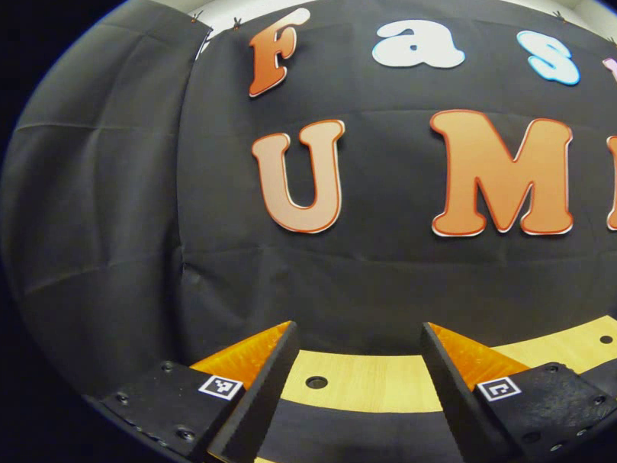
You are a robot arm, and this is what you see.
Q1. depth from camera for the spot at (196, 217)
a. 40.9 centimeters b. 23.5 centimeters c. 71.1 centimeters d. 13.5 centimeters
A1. c. 71.1 centimeters

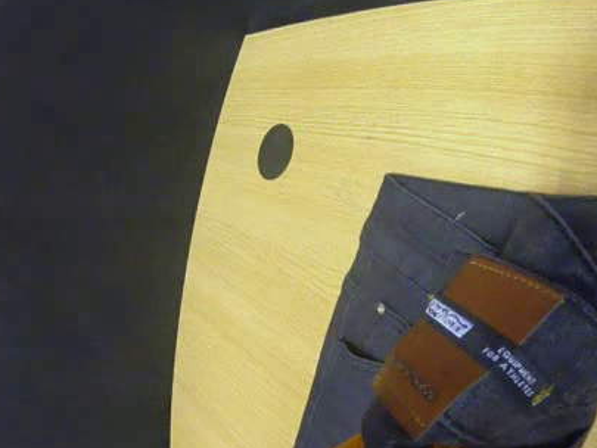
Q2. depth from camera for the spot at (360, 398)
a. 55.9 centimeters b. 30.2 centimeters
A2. b. 30.2 centimeters

